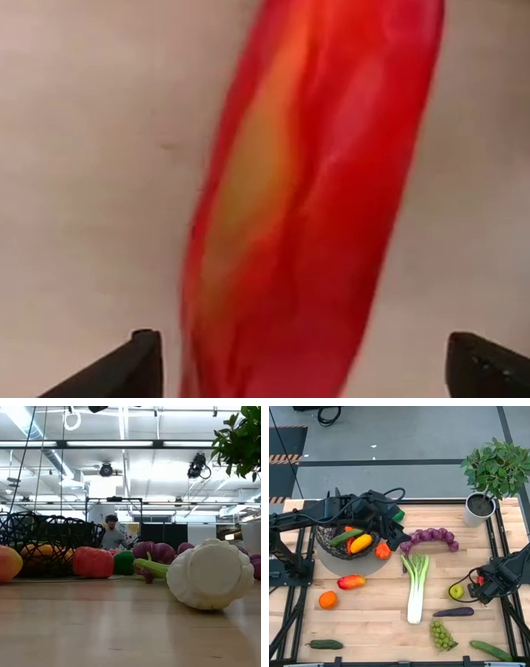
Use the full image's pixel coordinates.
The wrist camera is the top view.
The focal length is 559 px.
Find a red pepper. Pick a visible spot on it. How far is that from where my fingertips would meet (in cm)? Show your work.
Where the fingertips would meet: at (314, 352), depth ≈ 10.9 cm
Red pepper: at (291, 235), depth ≈ 9.0 cm
Ahead = object depth − fingertip depth = 9.0 − 10.9 = -1.9 cm
Right of the fingertips ≈ -0.5 cm
Down from the fingertips ≈ -2.2 cm
Distance = √(ahead² + right² + down²) = √((-1.9)² + (-0.5)² + (-2.2)²) = 2.9 cm
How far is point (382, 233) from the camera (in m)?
0.09
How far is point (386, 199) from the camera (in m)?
0.09
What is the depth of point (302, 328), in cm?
9.7
